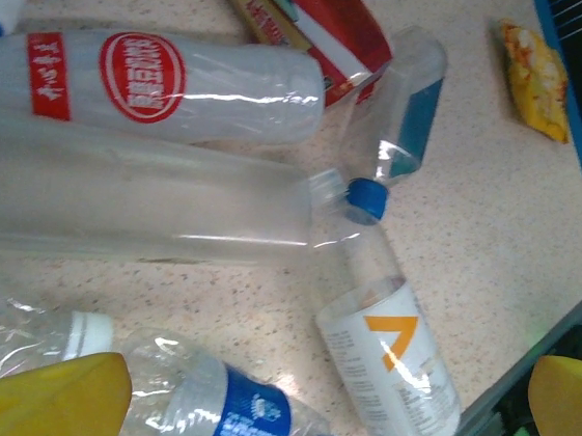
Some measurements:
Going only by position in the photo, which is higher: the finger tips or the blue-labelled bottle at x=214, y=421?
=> the finger tips
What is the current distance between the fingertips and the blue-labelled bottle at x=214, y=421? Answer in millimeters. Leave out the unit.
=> 109
